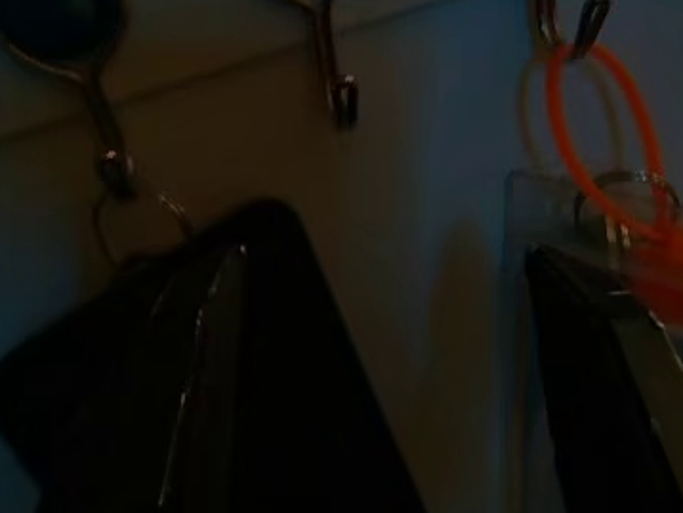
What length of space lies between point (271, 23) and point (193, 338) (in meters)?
0.06

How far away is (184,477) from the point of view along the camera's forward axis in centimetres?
7.4

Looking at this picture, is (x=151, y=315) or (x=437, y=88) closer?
(x=151, y=315)

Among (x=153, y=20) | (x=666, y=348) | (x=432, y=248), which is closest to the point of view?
(x=666, y=348)

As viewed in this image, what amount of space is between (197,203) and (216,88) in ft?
0.07

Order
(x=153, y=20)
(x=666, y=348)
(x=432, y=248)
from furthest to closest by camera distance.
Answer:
(x=432, y=248) > (x=153, y=20) > (x=666, y=348)

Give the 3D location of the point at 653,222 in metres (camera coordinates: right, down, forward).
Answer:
(0.063, -0.007, 0.158)

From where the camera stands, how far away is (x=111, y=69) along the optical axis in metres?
0.12

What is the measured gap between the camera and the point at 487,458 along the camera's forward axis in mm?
179

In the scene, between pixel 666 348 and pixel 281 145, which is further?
pixel 281 145

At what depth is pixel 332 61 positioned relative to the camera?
0.13 m

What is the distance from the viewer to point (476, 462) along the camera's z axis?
17.9cm

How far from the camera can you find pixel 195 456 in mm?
78

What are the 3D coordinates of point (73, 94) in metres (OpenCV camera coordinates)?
(-0.042, -0.026, 0.122)

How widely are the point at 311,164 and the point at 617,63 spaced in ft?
0.20

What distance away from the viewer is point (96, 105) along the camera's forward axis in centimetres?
12.2

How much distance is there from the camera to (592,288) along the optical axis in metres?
0.09

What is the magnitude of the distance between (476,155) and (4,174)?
8.3 centimetres

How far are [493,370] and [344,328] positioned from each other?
0.123ft

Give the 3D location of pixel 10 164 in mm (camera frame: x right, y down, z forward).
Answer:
(-53, -15, 123)

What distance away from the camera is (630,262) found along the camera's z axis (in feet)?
0.51

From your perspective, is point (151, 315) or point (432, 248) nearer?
point (151, 315)

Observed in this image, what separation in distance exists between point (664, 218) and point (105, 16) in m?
0.11
